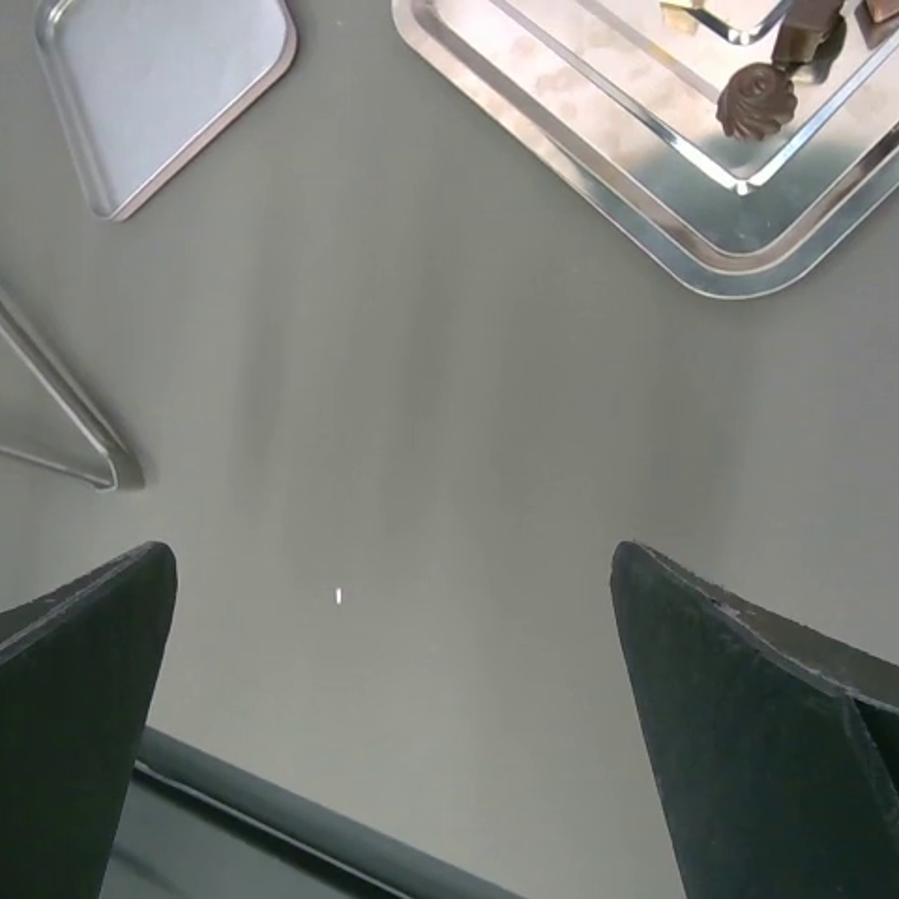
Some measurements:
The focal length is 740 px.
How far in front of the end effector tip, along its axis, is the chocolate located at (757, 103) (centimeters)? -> 21.0 cm.
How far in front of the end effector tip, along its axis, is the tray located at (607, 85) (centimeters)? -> 26.2 cm.
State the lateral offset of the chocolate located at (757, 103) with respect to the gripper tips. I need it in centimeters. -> 14.1 cm right.
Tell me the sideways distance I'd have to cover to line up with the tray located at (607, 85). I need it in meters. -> 0.095 m right.
